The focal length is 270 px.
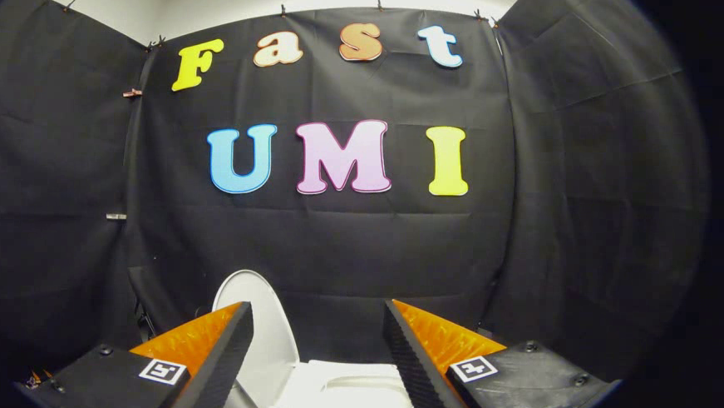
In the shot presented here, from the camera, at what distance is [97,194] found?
0.76m

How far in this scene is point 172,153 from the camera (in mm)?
969

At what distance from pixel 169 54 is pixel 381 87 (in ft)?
3.98

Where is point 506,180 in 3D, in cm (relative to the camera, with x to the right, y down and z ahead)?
(60.4, -10.6, 101.7)

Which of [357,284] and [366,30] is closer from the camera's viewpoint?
[357,284]

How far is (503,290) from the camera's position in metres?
0.98

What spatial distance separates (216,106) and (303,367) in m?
1.20

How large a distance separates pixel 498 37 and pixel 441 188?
1048 mm

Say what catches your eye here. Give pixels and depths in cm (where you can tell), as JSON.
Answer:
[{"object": "lid", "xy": [267, 340]}, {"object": "black cloth wall", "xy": [321, 252], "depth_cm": 97.1}]

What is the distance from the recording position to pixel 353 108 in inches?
39.84

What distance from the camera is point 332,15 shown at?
1.08 m

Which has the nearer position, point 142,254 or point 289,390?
point 289,390

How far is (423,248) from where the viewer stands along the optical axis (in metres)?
0.98

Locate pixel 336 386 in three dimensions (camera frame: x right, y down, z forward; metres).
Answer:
(-0.045, 0.566, 0.577)

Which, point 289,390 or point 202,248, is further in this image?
point 202,248

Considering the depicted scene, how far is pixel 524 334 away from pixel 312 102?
1381 mm

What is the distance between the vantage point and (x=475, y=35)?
3.571 feet

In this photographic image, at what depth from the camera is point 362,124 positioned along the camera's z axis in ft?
3.29
